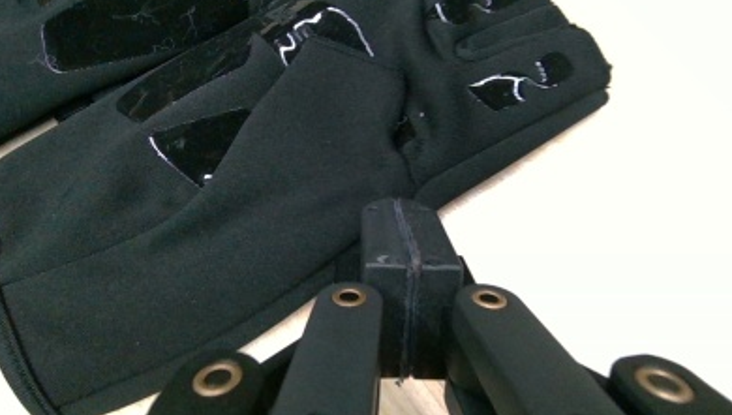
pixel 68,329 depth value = 11.2 cm
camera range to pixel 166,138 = 12.4 cm
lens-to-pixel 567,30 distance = 14.2 cm
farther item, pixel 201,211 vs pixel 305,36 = Pixel 305,36
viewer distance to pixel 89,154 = 13.2 cm
